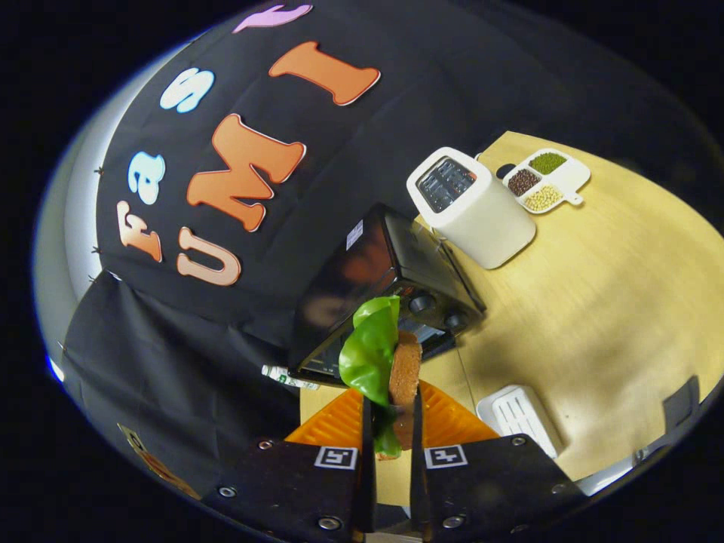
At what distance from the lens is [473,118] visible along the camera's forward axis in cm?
49.2

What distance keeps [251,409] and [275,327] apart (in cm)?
48.5

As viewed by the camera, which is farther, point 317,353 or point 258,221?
point 258,221

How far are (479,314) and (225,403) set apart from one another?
42.77 inches

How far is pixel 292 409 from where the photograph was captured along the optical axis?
36.12 inches

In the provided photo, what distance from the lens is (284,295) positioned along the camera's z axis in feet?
3.23

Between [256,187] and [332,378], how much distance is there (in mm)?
607

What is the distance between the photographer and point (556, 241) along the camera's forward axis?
279mm

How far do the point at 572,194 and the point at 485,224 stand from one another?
0.18m

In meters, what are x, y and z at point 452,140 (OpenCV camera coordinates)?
(0.233, -0.412, 0.549)

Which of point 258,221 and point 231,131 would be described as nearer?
point 231,131

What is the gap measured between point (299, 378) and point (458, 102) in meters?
0.82

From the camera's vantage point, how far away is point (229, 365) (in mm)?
937

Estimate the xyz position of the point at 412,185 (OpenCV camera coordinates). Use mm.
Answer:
(90, -181, 422)

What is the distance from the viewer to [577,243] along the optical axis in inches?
9.72

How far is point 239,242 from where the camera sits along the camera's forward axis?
780 millimetres

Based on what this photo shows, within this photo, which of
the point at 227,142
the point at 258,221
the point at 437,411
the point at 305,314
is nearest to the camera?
the point at 437,411

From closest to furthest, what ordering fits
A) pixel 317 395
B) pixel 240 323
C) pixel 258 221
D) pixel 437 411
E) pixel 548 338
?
pixel 437 411 < pixel 548 338 < pixel 317 395 < pixel 258 221 < pixel 240 323

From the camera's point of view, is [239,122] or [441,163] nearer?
[441,163]

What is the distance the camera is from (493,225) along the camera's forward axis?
289 mm

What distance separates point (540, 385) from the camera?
0.21 metres

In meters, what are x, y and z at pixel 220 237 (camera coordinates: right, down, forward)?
(-0.498, -0.138, 0.759)

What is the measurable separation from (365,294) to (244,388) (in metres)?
0.98
